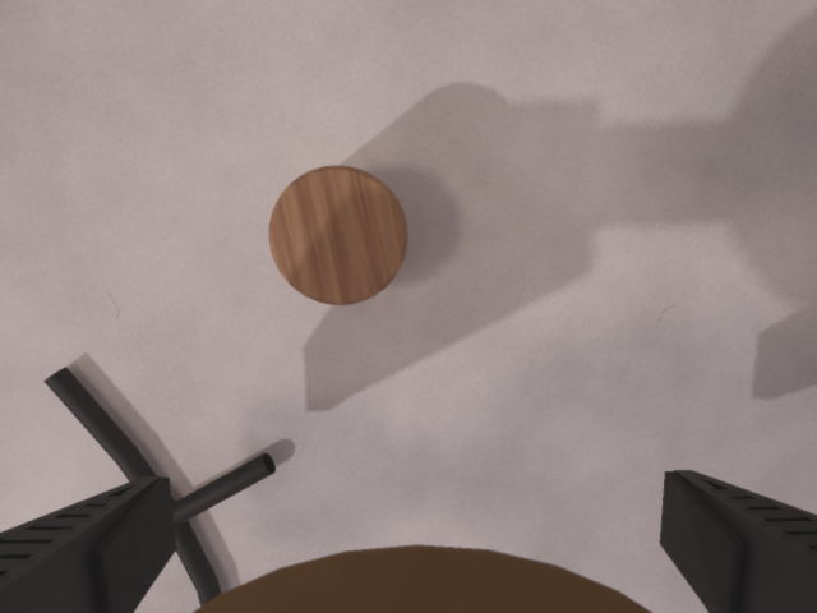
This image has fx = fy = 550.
1. remaining end effector advance to point x=5, y=136?
The forward distance from the fingertips along the gripper's pointing direction to point x=5, y=136 is 1.1 inches.
2. On which side, left or right, of the fingers is the cylinder?
Relative to my fingers, the cylinder is on my left.
3. Estimate the left/right move needed to align the gripper with point x=373, y=545.
Compared with the fingertips, point x=373, y=545 sits off to the side by 0.5 inches left.
4. Does point x=5, y=136 sit on the left-hand side of the gripper in this picture?
Yes
